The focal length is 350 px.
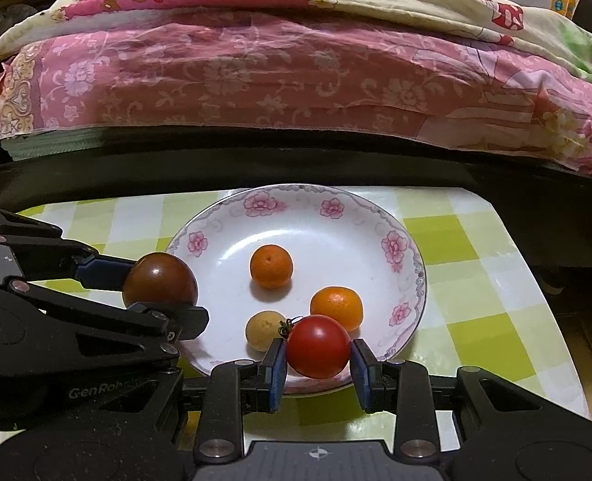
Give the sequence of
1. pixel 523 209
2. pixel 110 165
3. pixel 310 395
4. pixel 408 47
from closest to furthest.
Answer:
pixel 310 395 < pixel 408 47 < pixel 110 165 < pixel 523 209

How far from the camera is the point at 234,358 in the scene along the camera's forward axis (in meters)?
0.204

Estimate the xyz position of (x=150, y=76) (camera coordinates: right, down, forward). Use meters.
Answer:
(-0.139, -0.156, 0.279)

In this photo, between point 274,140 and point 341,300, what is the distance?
0.178m

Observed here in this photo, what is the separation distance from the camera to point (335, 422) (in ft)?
0.590

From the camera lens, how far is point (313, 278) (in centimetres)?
25.3

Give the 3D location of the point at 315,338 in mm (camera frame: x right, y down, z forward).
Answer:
(8, 40, 135)

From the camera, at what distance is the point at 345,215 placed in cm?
28.1

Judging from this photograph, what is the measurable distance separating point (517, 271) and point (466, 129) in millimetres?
147

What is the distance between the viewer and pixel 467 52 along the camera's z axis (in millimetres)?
273

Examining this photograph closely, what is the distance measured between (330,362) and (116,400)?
85 millimetres

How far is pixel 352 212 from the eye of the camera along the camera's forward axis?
27.8 centimetres

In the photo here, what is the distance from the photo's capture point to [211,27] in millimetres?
280

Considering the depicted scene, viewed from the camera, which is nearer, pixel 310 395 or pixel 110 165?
pixel 310 395

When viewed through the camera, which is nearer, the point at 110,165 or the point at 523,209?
the point at 110,165

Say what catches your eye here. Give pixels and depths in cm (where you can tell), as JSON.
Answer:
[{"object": "bed", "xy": [272, 75], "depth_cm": 28.2}, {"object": "small table", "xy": [471, 270], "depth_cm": 25.7}, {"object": "red tomato", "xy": [318, 345], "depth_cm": 13.4}, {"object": "pale tan round fruit", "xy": [264, 330]}]

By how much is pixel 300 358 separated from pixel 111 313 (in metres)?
0.077

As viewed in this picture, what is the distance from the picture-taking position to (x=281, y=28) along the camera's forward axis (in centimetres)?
27.3
